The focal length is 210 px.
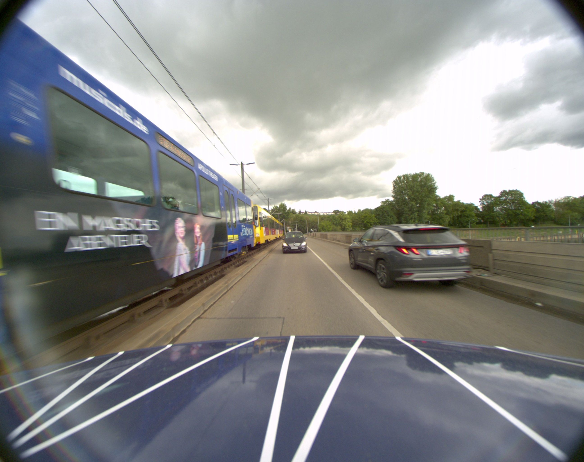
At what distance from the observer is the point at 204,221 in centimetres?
566

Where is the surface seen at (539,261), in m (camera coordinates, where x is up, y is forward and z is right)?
(-0.58, 4.24, 5.09)

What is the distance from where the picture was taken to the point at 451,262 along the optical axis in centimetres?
355

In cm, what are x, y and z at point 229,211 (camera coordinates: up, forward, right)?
(87, 804, -250)

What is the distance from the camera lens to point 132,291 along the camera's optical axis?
3.06 metres

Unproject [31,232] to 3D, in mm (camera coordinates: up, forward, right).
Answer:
(7, 1876, -2392)

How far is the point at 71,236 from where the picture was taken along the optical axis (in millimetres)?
2231

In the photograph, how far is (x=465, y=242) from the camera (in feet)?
12.3

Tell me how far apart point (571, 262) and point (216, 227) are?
802cm

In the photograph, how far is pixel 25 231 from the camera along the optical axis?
73.4 inches

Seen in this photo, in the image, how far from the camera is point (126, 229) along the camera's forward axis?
3.00m

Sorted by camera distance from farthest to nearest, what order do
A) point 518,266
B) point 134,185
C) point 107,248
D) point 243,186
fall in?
point 243,186, point 134,185, point 518,266, point 107,248

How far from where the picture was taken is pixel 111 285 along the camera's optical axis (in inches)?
106

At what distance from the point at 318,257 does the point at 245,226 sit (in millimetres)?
4767

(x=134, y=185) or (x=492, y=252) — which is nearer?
(x=492, y=252)

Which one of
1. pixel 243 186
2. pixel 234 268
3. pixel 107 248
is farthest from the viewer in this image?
pixel 243 186

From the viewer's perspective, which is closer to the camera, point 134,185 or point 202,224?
point 202,224

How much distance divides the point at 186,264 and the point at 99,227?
214cm

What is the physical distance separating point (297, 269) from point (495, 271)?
6.30m

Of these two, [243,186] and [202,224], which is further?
[243,186]

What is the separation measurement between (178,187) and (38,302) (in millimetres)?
6367

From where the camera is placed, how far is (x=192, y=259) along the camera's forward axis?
4.90 metres

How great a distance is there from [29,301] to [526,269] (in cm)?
793
